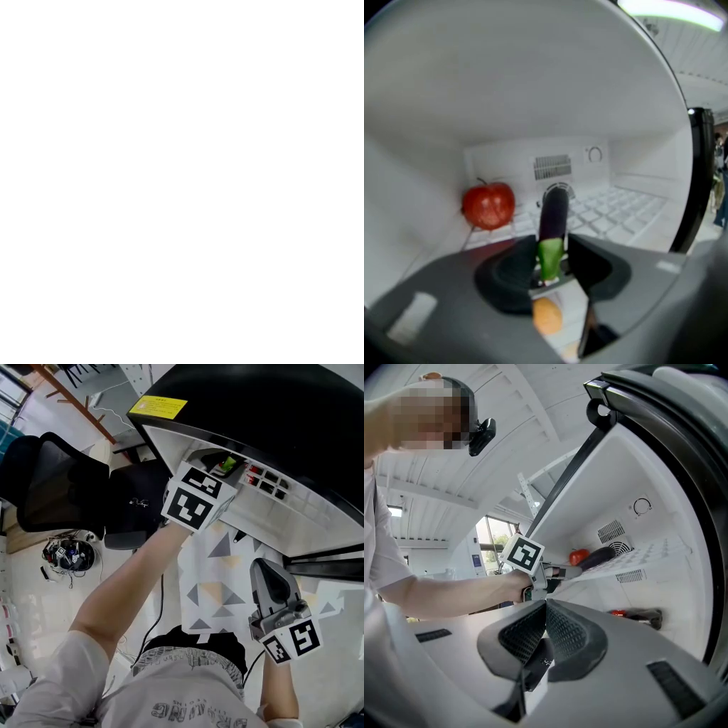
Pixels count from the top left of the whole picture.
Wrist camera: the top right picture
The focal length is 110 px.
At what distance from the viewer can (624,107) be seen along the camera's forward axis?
0.09m

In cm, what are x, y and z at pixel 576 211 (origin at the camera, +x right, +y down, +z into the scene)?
(5.3, 5.2, 18.2)

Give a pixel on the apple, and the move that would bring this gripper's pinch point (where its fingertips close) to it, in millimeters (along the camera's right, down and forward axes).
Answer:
(489,205), offset (-89, -22, 24)

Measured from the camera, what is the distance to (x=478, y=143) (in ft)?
0.53

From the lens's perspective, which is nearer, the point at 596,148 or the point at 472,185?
the point at 472,185

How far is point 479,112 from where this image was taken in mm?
79

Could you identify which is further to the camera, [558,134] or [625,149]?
[625,149]

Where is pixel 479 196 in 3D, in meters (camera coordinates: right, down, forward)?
(-0.089, 0.019, 0.131)

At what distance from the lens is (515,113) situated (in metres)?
0.10

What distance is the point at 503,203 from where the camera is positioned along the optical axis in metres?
0.15

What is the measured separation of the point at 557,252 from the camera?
8.8cm

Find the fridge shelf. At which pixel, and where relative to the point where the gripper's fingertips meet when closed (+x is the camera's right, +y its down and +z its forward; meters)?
[620,209], offset (0.113, -0.005, 0.047)

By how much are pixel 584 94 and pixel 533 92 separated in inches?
1.71

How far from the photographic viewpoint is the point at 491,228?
0.466 ft

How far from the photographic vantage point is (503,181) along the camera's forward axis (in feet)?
0.65

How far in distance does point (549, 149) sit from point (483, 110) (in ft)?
0.50

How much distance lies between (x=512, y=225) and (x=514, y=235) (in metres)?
0.03

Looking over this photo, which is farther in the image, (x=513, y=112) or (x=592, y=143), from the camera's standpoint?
(x=592, y=143)

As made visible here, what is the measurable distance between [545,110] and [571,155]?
0.496ft
